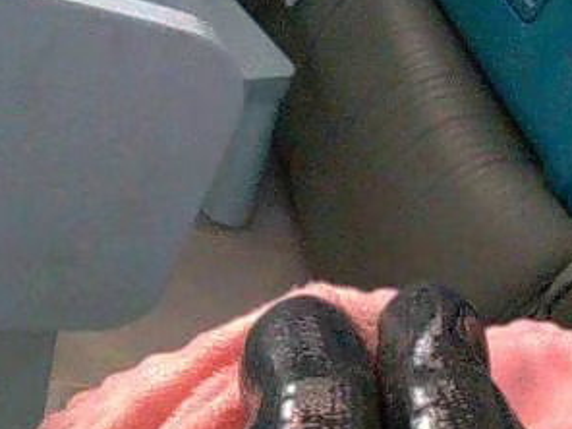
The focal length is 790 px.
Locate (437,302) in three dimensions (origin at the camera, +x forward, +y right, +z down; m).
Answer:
(0.090, 0.018, 0.010)

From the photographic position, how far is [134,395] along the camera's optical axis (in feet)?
0.447

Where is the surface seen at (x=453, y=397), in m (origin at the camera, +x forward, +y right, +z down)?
(0.071, 0.015, 0.017)

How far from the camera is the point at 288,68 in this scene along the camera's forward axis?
1.095 metres

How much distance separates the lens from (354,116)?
3.299ft

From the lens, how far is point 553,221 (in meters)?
0.736

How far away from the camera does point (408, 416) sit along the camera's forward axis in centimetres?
7.1

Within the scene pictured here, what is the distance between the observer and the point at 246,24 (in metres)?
1.143

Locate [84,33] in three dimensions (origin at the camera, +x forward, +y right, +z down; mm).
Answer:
(370, -91, -82)

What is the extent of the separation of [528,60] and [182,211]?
1.718 feet

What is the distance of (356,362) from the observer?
82 millimetres

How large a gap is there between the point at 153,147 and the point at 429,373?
13.75 inches

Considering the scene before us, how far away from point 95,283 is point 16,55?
5.46 inches

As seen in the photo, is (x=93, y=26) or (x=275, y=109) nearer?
(x=93, y=26)

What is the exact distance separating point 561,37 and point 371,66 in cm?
26.8

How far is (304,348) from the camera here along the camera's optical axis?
83 mm

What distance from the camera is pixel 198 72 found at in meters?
0.398

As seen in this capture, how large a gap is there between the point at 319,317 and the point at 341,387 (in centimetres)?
1.8
